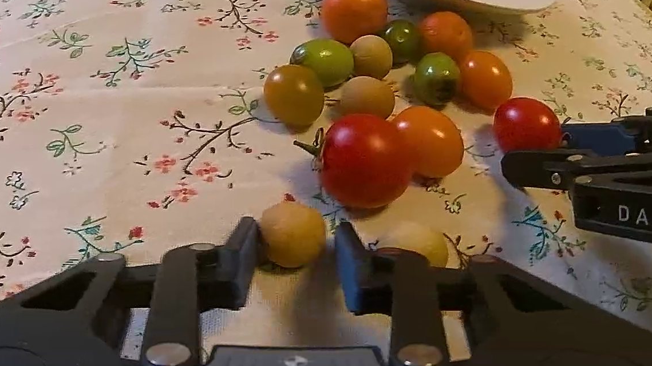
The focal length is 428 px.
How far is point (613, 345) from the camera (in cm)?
5.1
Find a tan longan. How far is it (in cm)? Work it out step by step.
Position in the image: (293, 236)
Edges: (289, 199), (298, 268)
Apparent size = sqrt((298 - 289)^2 + (268 - 199)^2) = 70 px
Real size: about 2.6 cm
Distance from the camera = focal length * real size / apparent size = 428 * 2.6 / 70 = 15.9 cm
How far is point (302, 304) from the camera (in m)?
0.150
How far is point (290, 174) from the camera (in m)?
0.194
